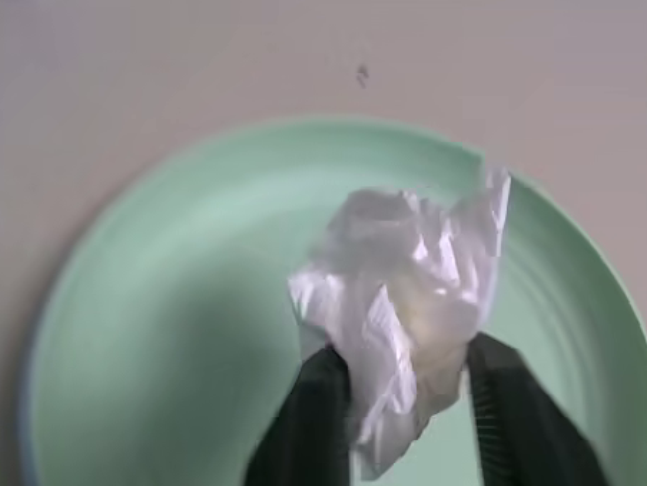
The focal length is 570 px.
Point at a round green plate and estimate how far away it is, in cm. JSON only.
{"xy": [158, 413], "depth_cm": 17.5}
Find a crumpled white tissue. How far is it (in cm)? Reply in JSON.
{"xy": [400, 304], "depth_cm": 11.5}
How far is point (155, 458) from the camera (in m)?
0.169
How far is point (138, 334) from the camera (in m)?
0.179
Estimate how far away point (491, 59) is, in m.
0.312
